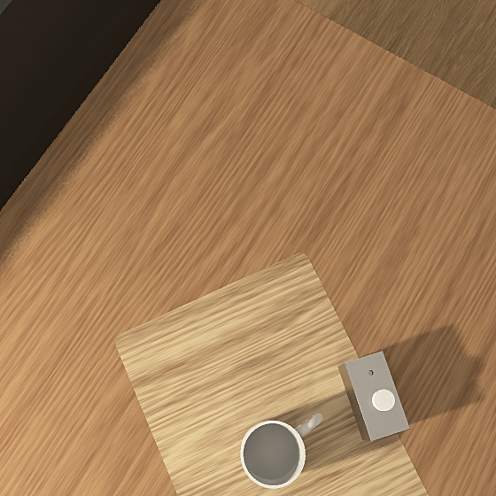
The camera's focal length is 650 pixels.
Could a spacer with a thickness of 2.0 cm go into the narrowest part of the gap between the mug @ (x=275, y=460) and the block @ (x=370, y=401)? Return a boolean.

true

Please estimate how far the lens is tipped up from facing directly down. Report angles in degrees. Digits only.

15

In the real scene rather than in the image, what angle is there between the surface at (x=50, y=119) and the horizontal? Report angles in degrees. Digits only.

90

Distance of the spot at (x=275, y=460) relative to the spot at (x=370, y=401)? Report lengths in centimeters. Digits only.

13.6

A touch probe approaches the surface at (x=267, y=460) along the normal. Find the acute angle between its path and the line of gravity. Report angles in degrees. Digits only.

0

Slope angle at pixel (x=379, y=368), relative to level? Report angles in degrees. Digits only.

0

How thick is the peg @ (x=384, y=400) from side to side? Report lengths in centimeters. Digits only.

2.4

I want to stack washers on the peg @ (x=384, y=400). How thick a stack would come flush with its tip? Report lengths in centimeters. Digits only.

1.1

